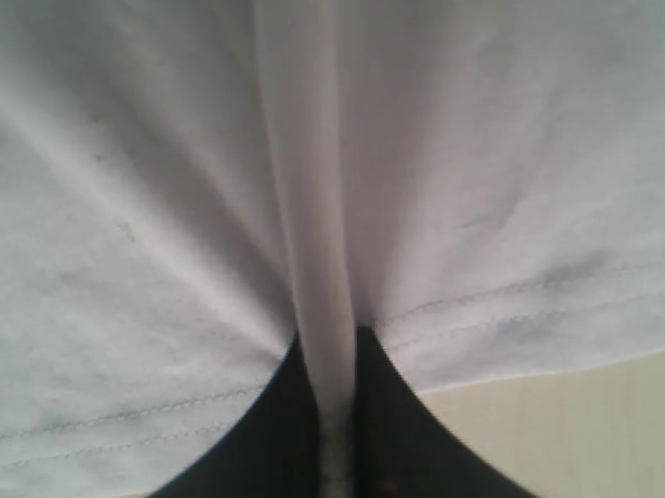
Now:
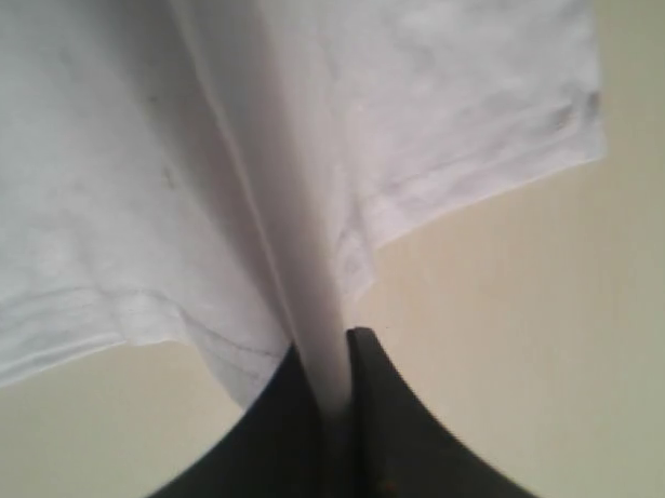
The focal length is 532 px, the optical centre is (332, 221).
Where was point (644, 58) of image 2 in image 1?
out of view
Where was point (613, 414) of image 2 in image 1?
out of view
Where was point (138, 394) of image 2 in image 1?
out of view
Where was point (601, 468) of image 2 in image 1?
out of view
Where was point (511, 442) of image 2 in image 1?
out of view
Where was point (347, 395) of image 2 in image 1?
on the gripper
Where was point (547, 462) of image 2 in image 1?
out of view
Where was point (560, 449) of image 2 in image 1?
out of view
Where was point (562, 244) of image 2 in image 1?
out of view
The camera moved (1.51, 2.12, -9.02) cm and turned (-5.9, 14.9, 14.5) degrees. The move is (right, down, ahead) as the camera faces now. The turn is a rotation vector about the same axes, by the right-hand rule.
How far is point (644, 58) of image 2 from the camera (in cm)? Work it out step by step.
Match in image 1: out of view, so can't triangulate
Estimated depth: about 23.0 cm
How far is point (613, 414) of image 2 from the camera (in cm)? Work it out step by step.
Match in image 1: out of view, so can't triangulate
Estimated depth: about 28.3 cm
